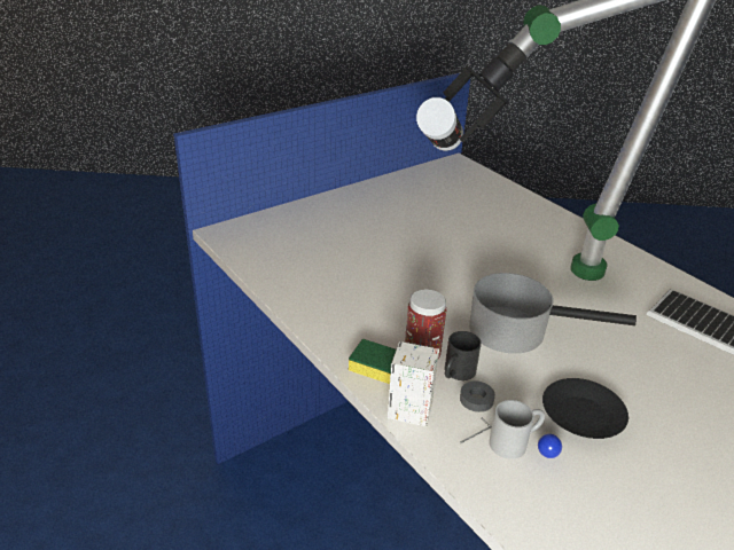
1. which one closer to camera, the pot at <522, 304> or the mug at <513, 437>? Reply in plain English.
The mug, by the look of it.
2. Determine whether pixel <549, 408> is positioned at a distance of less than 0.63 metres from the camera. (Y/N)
N.
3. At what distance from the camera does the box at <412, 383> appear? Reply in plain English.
It's 1.23 metres away.
